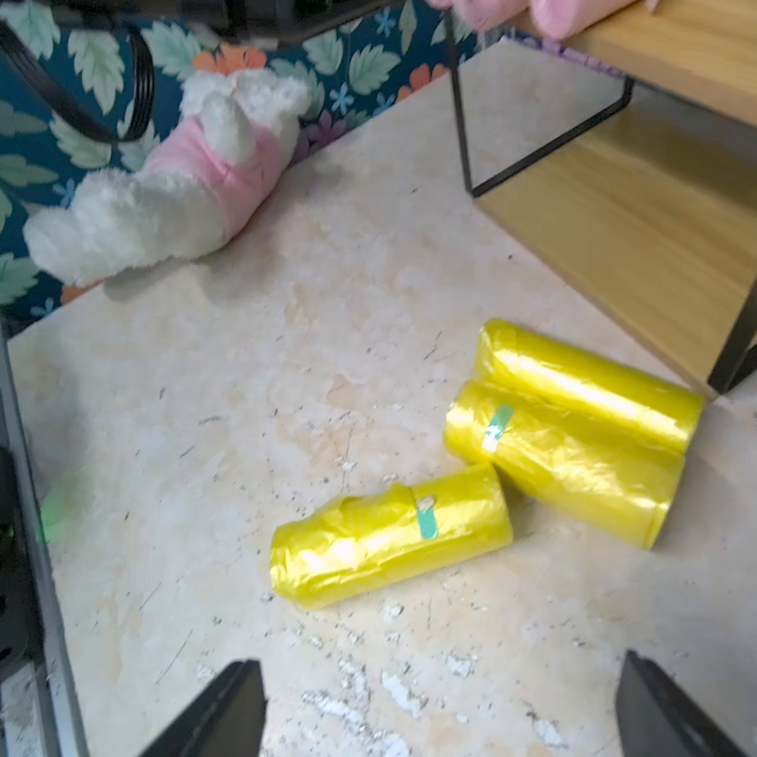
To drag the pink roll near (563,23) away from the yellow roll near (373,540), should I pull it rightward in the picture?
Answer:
yes
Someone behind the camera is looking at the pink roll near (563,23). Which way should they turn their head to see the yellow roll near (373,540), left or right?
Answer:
left
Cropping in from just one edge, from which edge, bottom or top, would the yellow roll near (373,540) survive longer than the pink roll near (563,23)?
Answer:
top
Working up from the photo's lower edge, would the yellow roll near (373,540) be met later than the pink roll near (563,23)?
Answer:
no
